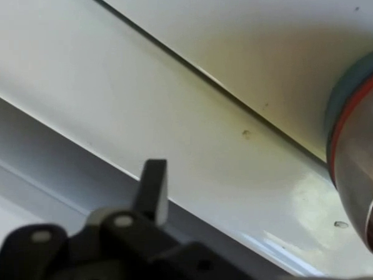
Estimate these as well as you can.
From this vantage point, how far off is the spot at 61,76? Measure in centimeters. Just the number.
29.0

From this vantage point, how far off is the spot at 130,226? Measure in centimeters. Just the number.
11.4

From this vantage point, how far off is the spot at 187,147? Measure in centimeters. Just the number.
31.3

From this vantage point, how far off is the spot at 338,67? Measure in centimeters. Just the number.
29.5

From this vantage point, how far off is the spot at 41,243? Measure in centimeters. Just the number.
10.6

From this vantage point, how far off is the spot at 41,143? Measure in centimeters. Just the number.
39.5

